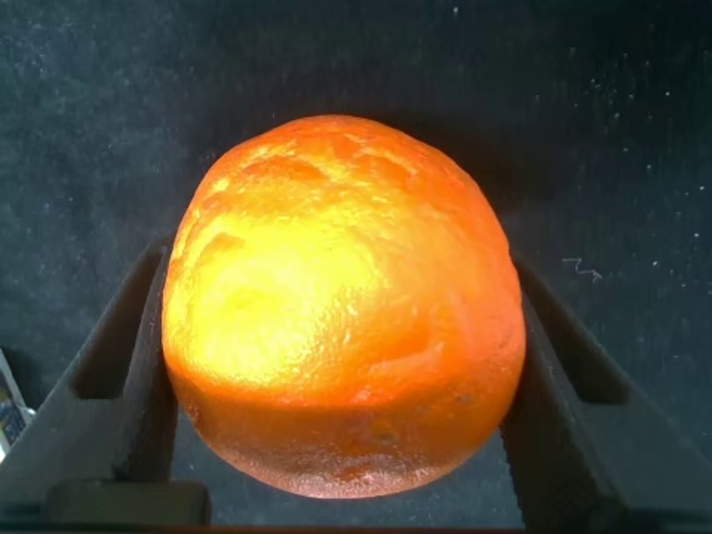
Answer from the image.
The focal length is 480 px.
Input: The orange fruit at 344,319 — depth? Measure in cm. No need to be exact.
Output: 7 cm
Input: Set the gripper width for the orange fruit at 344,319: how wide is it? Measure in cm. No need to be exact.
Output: 6 cm
